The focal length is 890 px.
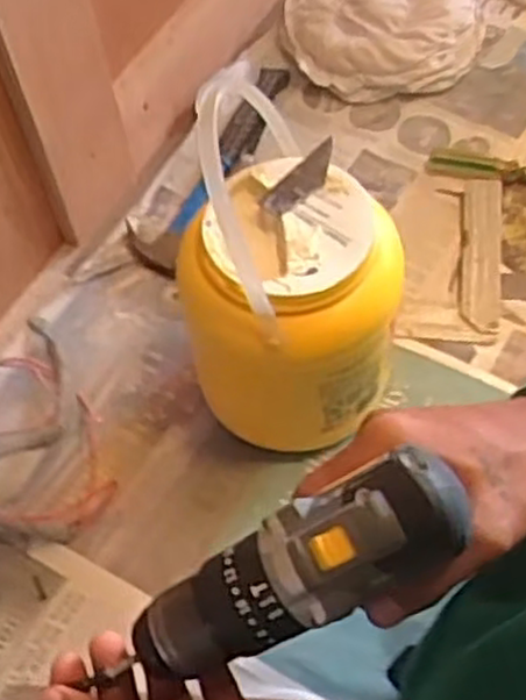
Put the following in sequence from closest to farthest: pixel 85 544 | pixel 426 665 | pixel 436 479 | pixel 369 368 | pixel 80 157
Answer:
1. pixel 436 479
2. pixel 426 665
3. pixel 369 368
4. pixel 85 544
5. pixel 80 157

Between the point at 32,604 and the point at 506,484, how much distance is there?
16.82 inches

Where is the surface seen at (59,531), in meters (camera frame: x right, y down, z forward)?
(-0.161, 0.144, 0.702)

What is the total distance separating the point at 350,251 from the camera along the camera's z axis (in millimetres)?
571

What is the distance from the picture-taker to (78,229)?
0.841 metres

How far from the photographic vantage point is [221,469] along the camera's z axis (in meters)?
0.725

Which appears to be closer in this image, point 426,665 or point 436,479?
point 436,479

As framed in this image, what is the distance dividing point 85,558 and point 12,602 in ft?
0.213

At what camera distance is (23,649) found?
66.4 cm

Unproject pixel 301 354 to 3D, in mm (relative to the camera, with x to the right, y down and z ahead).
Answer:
(25, 3, 579)

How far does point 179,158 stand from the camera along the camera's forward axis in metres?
0.883

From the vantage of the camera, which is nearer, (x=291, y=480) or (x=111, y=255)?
(x=291, y=480)

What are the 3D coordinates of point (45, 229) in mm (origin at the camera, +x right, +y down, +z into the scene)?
(-203, -112, 833)

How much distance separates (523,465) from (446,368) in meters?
0.344

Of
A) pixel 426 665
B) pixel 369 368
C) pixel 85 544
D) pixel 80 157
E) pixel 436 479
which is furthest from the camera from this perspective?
pixel 80 157

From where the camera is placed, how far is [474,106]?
86.8cm

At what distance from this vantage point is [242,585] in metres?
0.376

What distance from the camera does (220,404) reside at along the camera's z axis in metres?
0.664

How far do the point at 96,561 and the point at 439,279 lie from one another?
14.95 inches

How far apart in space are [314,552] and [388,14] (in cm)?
67.9

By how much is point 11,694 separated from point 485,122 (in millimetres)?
654

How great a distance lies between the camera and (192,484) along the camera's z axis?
2.361ft

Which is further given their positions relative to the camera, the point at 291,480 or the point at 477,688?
the point at 291,480
